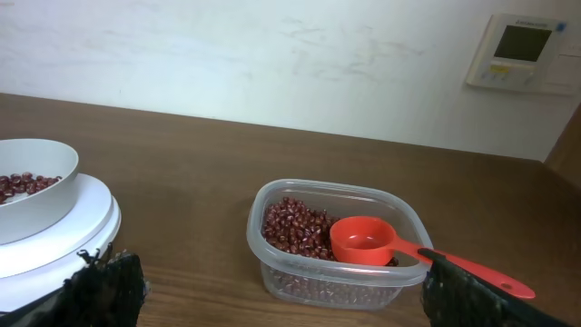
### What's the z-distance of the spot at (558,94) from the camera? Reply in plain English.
That's 56.5 cm.

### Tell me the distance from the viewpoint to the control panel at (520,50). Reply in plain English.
Looks like 52.6 cm.

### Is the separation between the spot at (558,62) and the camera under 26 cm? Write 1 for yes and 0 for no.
0

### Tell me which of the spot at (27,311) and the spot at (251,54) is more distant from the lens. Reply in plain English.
The spot at (251,54) is deeper.

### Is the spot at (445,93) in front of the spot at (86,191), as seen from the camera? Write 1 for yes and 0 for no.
0

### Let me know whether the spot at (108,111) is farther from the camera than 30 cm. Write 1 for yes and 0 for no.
1

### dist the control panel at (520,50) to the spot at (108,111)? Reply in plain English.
Around 78.8 cm, point to point.

